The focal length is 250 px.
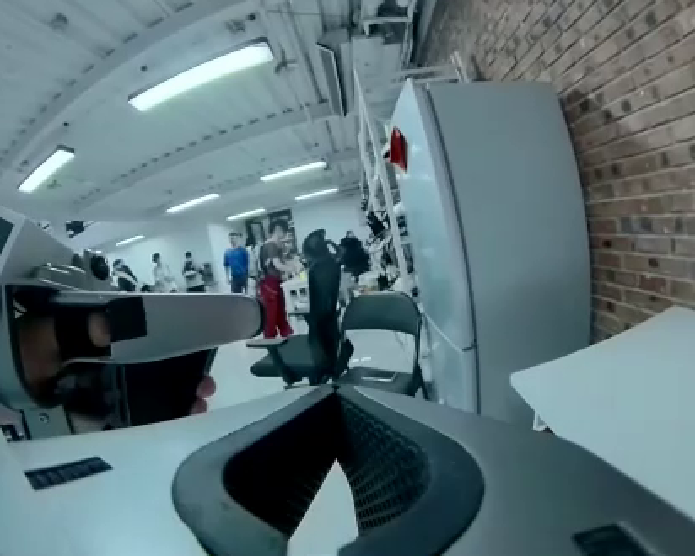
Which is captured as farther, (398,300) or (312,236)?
(312,236)

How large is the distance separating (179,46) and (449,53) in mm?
2005

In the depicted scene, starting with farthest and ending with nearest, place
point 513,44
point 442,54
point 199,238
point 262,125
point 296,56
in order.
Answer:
point 199,238 → point 262,125 → point 296,56 → point 442,54 → point 513,44

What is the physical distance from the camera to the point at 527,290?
0.709m

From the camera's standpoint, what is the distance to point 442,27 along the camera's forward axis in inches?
45.31

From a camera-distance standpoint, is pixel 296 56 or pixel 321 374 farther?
pixel 296 56

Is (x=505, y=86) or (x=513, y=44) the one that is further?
(x=513, y=44)

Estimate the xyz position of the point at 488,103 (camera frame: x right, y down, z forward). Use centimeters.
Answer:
(43.7, -52.7, 61.6)

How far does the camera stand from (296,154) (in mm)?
3450

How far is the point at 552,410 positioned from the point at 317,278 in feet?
3.487

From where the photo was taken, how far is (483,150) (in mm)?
644

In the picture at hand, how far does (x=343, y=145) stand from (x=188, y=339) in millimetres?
3846

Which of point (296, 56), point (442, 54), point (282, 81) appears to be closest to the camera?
point (442, 54)

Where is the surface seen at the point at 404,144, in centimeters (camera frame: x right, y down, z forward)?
(20.6, -48.0, 82.7)

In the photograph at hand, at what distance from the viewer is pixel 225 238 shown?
3613 millimetres

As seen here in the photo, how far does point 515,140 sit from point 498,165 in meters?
0.110

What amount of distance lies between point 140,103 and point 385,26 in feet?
6.533

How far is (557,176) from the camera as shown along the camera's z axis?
64.5 cm

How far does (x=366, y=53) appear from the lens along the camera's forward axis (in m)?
1.590

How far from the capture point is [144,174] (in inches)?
114.65

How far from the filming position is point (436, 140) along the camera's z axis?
643 millimetres

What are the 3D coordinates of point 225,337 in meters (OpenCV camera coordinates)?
(-0.063, 0.032, 0.123)

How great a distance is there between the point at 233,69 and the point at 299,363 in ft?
6.773
